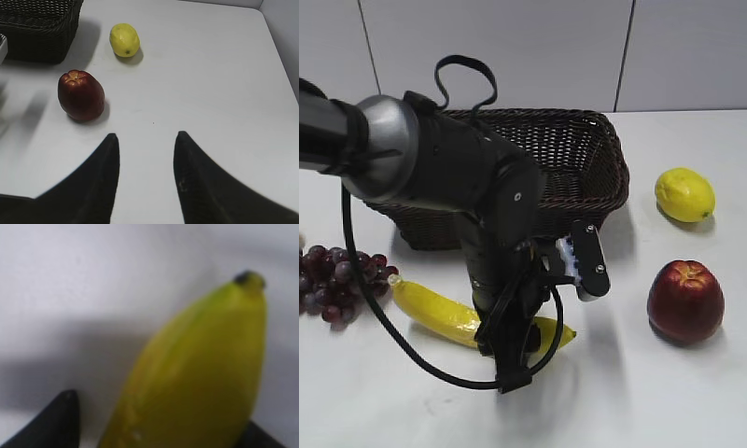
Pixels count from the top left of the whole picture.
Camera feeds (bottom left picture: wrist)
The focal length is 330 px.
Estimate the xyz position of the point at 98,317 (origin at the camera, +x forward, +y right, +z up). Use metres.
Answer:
(0.113, -0.018, 0.006)

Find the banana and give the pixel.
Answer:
(187, 399)

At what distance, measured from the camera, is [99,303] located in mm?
112

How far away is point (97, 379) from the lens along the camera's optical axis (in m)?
0.120

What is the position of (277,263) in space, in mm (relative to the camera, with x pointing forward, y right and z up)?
(112, 43, 24)

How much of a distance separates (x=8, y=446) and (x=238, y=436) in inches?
2.34

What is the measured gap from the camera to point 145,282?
0.111 metres

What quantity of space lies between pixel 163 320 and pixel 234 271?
29mm

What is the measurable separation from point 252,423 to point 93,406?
57 millimetres

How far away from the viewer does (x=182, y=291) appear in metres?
0.112

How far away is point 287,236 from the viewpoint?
0.359 ft

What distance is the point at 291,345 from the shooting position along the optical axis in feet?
0.395

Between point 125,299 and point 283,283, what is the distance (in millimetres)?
54

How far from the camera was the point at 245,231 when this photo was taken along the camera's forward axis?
0.108 meters

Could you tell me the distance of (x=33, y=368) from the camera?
0.118 m
